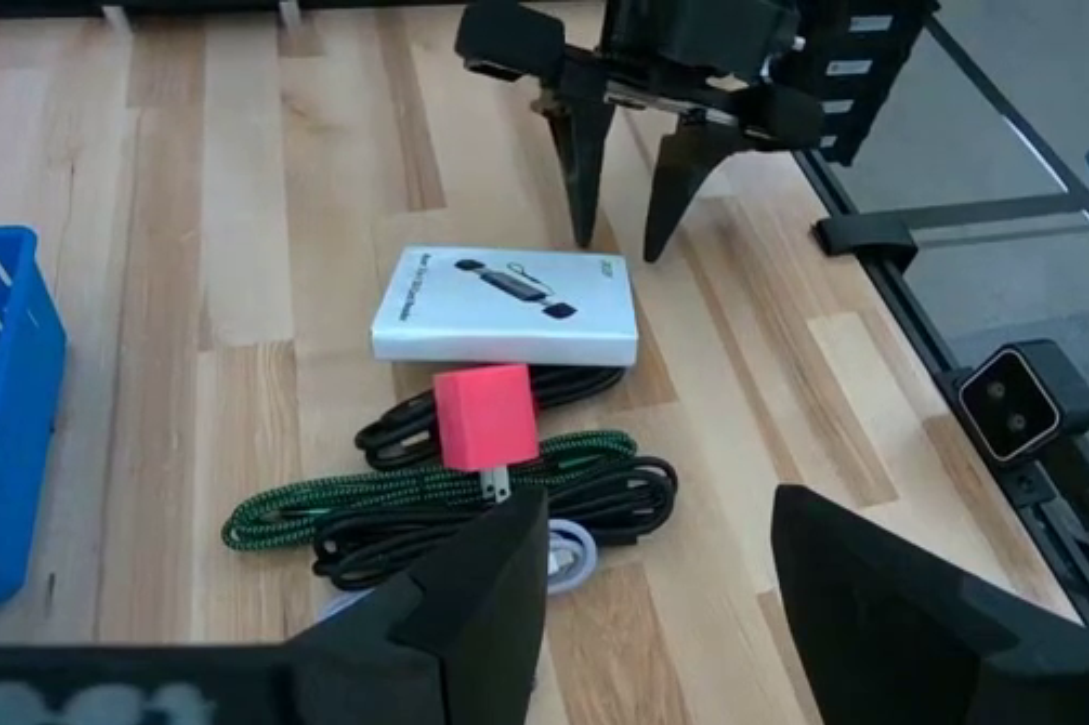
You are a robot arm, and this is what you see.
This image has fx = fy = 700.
Q1. Width of the red block at (486,414) please. Report lengths in inches. Tell me briefly.
A1. Looks like 1.4 inches.

Q2. Depth to the red block at (486,414), please. Report lengths in inches. Tell me briefly.
A2. Its depth is about 10.7 inches.

